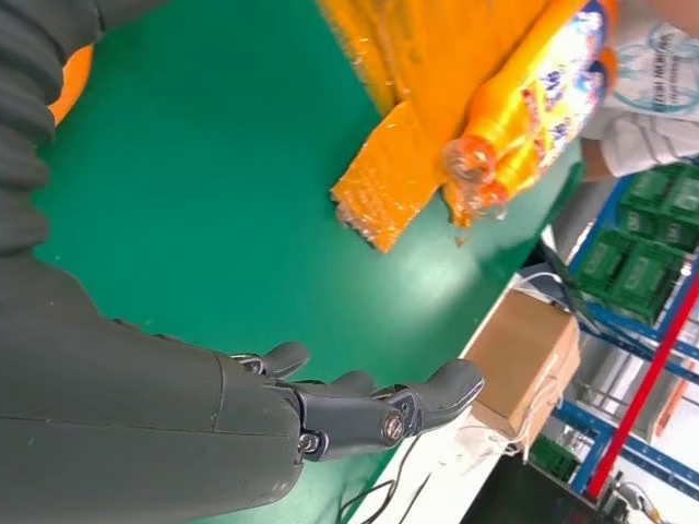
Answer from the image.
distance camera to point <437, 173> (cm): 50.4
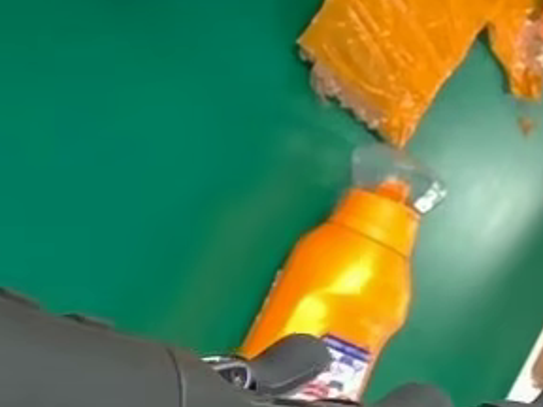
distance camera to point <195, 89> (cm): 40.4
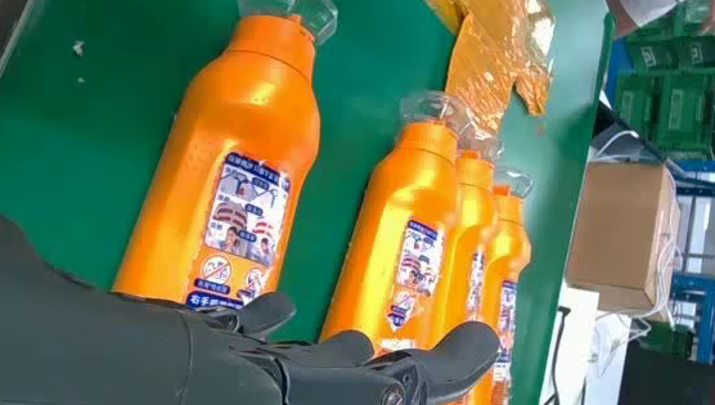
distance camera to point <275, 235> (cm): 29.6
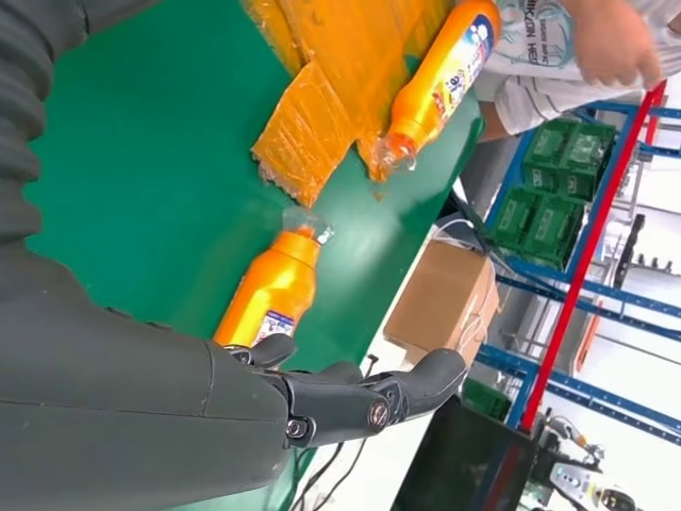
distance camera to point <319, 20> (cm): 45.4
